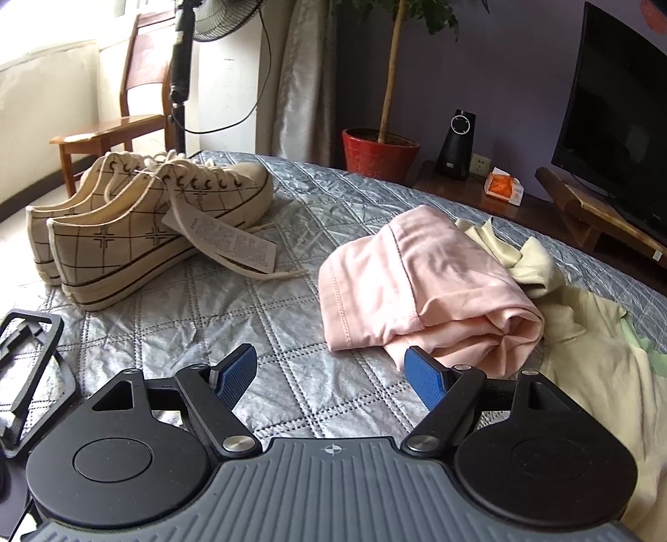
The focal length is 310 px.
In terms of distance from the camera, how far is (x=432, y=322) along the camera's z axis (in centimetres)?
19.0

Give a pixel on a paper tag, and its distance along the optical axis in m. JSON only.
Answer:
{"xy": [225, 244], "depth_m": 0.251}

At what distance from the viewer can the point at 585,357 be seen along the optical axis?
0.20m

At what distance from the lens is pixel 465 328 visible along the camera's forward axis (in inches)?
7.48

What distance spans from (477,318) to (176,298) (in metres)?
0.22

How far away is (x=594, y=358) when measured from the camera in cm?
20.1

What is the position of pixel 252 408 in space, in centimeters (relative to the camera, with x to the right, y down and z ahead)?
(-4.5, 7.3, 16.2)

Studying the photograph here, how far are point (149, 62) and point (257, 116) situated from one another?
1.982 ft

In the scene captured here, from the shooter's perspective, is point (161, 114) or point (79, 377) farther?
point (161, 114)

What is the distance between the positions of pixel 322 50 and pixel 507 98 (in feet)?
2.32

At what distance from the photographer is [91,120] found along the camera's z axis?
1309 mm

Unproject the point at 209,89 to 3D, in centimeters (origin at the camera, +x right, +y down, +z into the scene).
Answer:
(-42.0, -64.7, 85.5)

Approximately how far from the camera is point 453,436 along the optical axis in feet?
0.23

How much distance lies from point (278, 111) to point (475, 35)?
798 mm

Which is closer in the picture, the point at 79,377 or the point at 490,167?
the point at 79,377

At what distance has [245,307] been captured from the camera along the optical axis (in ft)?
0.74

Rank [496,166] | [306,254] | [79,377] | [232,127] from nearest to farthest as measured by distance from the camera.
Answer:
[79,377] < [306,254] < [232,127] < [496,166]

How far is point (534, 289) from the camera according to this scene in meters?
0.22
